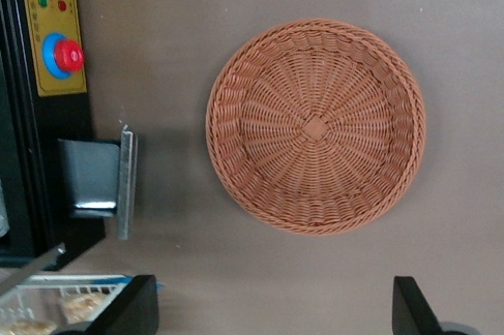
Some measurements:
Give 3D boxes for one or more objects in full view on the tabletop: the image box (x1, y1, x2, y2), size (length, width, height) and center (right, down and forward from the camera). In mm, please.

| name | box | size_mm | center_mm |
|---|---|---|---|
| round wicker basket | [206, 19, 425, 235] | [283, 283, 57] | [88, -52, 553] |

